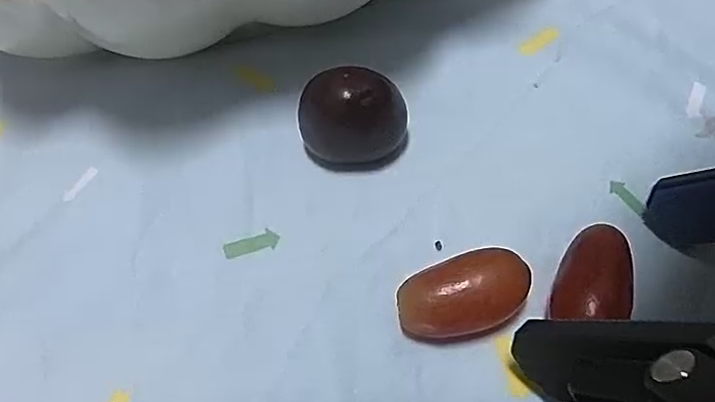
Input: Work out how long the lighter red oblong fruit at (x=473, y=293) is. Report lengths in cm. Roughly is fine.
Output: 3cm
Input: Ignore everything else; how wide is the lighter red oblong fruit at (x=473, y=293)?
A) 3cm B) 2cm
Output: B) 2cm
